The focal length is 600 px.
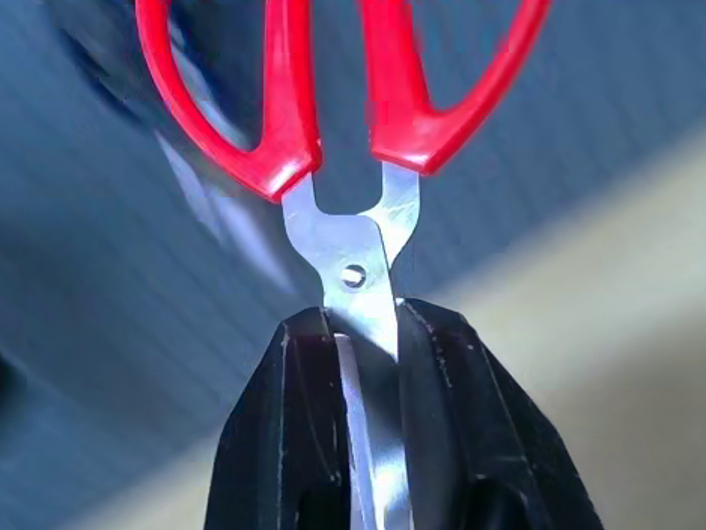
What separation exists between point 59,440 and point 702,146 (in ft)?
1.509

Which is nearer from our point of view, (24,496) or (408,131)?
(408,131)

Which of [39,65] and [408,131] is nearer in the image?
[408,131]

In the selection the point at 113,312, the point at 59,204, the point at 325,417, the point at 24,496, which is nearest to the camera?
the point at 325,417

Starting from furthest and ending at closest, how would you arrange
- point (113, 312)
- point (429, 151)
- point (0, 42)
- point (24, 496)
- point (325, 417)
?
point (24, 496) > point (113, 312) > point (0, 42) > point (429, 151) > point (325, 417)

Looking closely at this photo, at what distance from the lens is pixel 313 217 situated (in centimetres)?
10.7

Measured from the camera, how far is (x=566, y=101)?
0.340m

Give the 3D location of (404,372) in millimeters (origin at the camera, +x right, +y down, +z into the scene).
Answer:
(8, 17, 96)

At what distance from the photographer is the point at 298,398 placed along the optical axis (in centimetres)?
7.3

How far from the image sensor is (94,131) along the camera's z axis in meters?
0.289

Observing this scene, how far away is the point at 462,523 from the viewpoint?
66 mm

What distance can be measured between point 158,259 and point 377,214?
0.842 feet

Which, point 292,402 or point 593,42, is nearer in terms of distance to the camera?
point 292,402

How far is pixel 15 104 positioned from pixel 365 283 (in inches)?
9.93

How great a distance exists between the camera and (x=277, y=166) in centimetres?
10.9

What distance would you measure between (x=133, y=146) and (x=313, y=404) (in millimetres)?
260

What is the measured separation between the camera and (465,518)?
0.066m

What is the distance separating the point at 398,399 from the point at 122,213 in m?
0.258

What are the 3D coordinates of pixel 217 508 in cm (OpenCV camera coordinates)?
(-1.5, 2.7, 6.3)

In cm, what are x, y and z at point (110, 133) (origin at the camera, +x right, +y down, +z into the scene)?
(-12.2, -6.6, 29.1)

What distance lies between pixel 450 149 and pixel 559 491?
0.190ft

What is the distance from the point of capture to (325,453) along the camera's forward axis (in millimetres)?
66

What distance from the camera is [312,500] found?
0.062 metres
